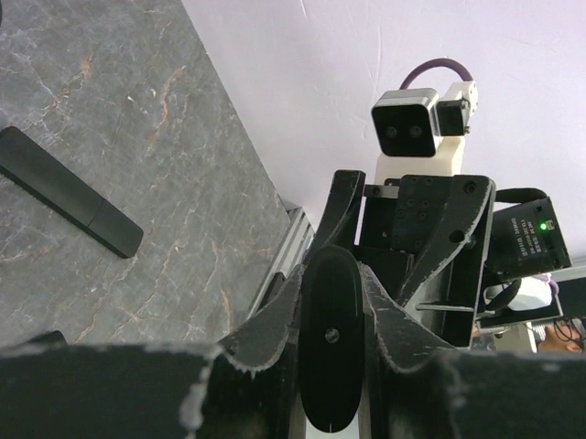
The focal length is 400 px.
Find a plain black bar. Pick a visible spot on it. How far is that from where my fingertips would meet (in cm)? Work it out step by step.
Where the fingertips would meet: pixel (332, 271), depth ≈ 14.9 cm
Plain black bar: pixel (13, 153), depth ≈ 31.6 cm
Ahead = object depth - fingertip depth = 31.6 - 14.9 = 16.7 cm
Right of the fingertips ≈ -26.1 cm
Down from the fingertips ≈ -7.4 cm
Total distance = √(ahead² + right² + down²) = √(16.7² + (-26.1)² + (-7.4)²) = 31.9 cm
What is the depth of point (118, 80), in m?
0.46
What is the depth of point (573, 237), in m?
0.81
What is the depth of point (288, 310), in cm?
9.8
